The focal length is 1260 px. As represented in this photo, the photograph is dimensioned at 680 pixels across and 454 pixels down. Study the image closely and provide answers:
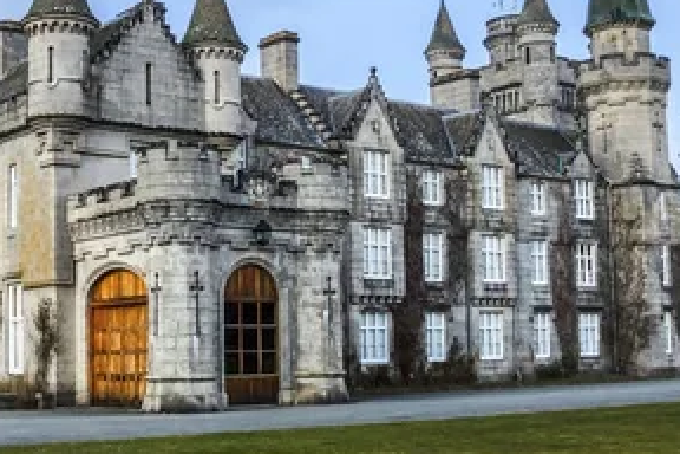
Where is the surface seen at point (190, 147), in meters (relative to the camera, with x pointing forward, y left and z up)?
(29.76, 3.55, 1.87)

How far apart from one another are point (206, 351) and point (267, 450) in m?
12.9

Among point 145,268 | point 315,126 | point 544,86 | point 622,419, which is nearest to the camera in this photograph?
point 622,419

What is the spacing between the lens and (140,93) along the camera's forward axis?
35.6m

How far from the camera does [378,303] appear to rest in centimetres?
4301

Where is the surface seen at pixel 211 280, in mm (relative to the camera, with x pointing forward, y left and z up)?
(29892, 3053, -1263)

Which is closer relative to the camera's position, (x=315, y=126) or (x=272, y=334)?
(x=272, y=334)

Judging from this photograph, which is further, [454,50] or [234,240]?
[454,50]

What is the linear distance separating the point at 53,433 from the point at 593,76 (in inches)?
1441

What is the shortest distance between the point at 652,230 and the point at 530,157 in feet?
19.6

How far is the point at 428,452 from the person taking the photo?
16156mm

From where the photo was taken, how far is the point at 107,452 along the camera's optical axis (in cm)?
1681

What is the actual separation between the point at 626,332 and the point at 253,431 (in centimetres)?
3338

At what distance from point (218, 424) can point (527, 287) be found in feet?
87.5

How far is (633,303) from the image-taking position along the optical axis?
168 ft

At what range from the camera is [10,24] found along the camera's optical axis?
39.8 metres

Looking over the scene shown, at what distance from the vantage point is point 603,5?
2077 inches

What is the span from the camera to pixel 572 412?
932 inches

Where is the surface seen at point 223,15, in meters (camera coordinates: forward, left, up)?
(36.99, 3.43, 6.22)

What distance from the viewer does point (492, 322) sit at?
154 ft

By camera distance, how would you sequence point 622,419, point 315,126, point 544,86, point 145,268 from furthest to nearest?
point 544,86, point 315,126, point 145,268, point 622,419

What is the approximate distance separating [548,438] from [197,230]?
44.8 feet
